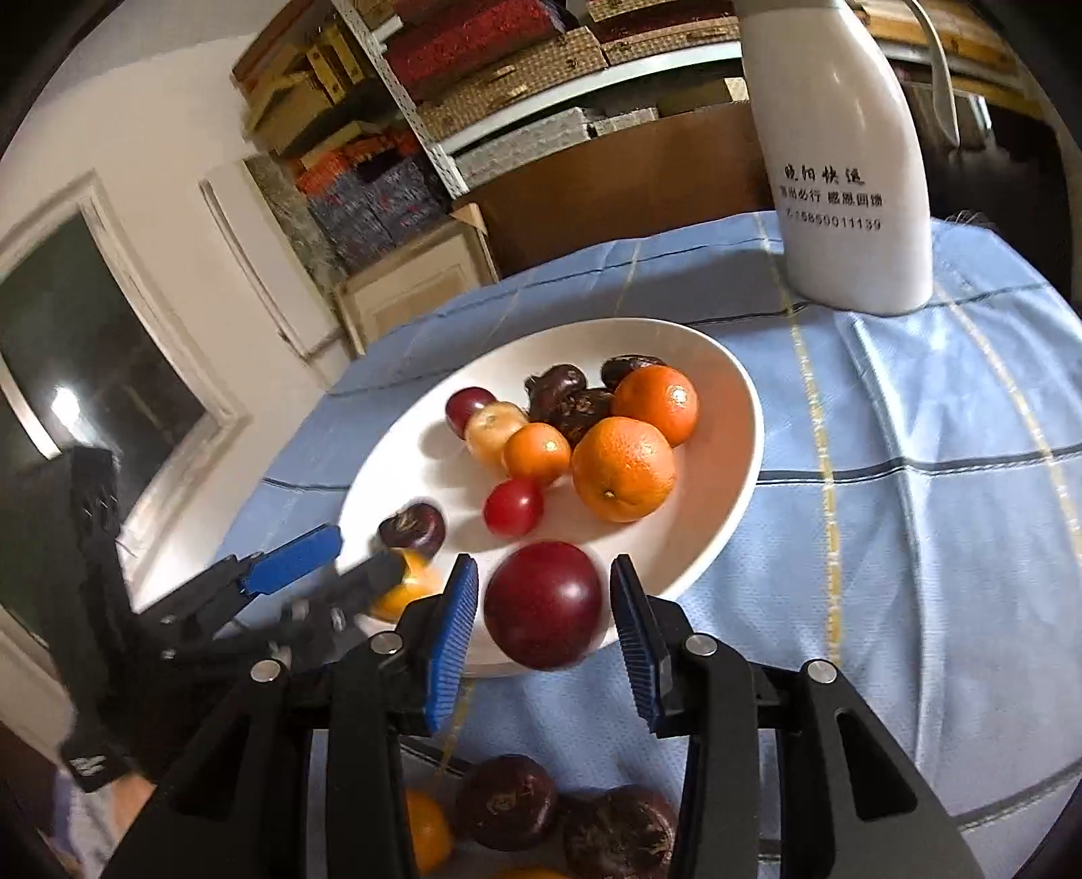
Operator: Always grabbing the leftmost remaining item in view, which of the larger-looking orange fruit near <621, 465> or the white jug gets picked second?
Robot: the white jug
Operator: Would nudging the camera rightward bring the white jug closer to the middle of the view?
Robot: yes
